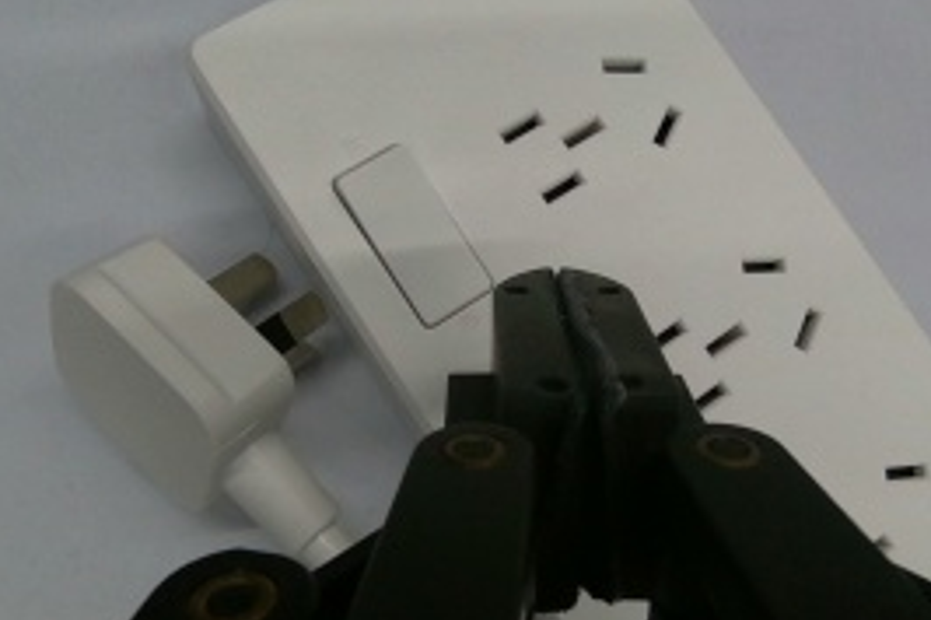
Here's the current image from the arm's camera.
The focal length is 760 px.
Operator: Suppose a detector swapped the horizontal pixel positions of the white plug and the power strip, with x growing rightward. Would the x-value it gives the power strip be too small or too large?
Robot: Too small
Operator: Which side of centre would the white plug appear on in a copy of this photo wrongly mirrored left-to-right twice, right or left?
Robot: Left
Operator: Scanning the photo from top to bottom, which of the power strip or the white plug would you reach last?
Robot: The white plug
